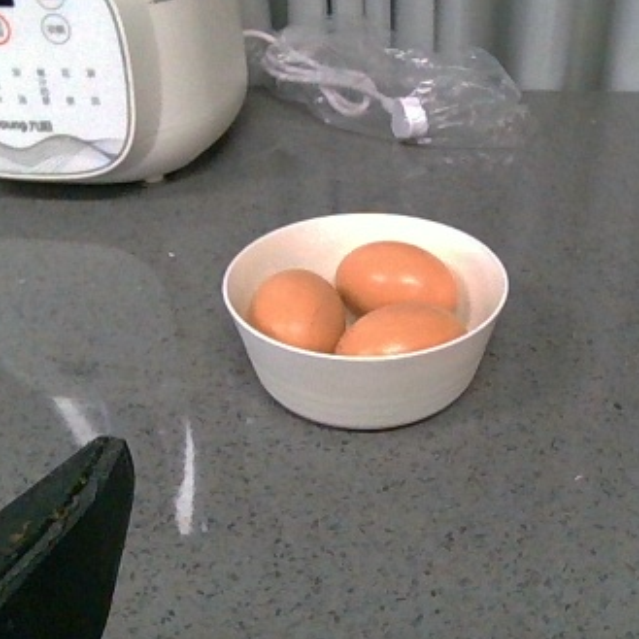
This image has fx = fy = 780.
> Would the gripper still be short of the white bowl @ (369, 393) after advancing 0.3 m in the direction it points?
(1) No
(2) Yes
(1)
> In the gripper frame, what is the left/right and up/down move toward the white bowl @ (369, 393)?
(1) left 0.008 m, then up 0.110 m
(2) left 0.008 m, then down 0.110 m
(2)
